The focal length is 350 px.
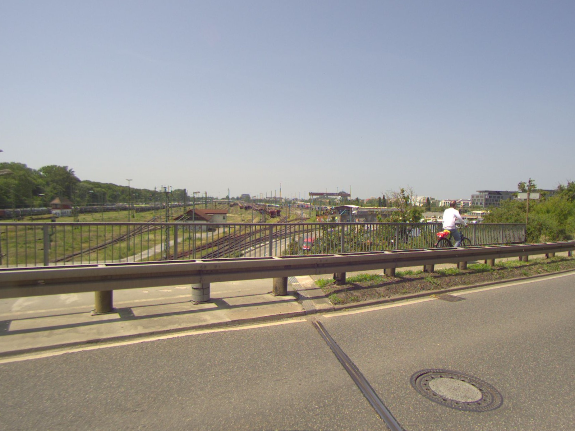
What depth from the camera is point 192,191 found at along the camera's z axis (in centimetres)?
4418

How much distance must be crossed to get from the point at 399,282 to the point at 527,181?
165ft

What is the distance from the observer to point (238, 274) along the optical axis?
17.8 feet

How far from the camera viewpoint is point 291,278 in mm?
7173

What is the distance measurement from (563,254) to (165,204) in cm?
4837

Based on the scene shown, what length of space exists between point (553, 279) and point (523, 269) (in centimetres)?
76

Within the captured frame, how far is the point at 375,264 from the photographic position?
6.89 meters

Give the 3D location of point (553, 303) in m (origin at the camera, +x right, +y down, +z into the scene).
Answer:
(4.71, 1.50, 6.13)

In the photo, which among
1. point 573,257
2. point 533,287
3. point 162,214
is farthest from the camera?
point 162,214

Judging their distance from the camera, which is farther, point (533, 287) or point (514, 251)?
point (514, 251)

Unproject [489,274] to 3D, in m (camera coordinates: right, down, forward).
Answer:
(4.89, 1.38, 8.41)

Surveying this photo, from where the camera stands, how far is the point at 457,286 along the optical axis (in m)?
7.45

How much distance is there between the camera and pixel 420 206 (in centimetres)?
2059

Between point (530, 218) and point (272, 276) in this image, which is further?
point (530, 218)

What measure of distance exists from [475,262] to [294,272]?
20.0 ft

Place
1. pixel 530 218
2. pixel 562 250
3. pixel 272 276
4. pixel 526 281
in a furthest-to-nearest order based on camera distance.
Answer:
1. pixel 530 218
2. pixel 562 250
3. pixel 526 281
4. pixel 272 276

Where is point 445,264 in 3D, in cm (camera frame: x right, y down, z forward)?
(444, 132, 981)

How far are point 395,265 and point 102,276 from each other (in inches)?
206

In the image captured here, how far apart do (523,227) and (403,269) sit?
43.9 feet

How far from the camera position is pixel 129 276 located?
4.78m

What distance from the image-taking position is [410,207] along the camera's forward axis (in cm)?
1991

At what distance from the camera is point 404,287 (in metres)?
6.88

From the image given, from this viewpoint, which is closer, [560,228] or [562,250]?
[562,250]
